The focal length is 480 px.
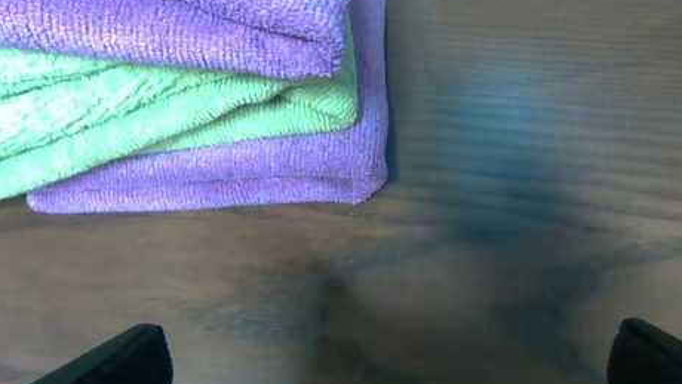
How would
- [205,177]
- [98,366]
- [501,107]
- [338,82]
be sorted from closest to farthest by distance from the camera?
[98,366] → [338,82] → [205,177] → [501,107]

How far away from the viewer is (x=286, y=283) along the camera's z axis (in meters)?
0.187

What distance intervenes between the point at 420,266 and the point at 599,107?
10.8 cm

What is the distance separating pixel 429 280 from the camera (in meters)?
0.181

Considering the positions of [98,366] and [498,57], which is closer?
[98,366]

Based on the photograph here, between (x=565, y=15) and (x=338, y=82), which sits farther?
(x=565, y=15)

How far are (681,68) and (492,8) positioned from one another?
92 mm

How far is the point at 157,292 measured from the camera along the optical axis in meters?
0.192

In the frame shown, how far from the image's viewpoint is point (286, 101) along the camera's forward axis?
0.174 meters

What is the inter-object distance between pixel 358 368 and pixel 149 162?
106 mm

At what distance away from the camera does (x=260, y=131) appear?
0.177m

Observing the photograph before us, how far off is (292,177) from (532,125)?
10.5 cm

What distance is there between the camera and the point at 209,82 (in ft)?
0.519

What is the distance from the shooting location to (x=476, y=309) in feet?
0.573

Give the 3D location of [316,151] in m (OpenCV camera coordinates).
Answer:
(-0.008, -0.015, 0.175)

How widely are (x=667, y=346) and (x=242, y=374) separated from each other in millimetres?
139

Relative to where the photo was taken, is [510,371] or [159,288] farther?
[159,288]

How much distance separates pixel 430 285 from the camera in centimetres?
18.0

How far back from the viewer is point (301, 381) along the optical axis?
0.566 ft

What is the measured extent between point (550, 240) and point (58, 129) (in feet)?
0.581

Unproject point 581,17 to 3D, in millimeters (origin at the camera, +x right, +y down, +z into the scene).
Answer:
(118, -86, 224)

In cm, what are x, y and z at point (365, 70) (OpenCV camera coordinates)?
(1.0, -4.8, 19.0)

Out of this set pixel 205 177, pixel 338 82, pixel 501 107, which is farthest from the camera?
pixel 501 107
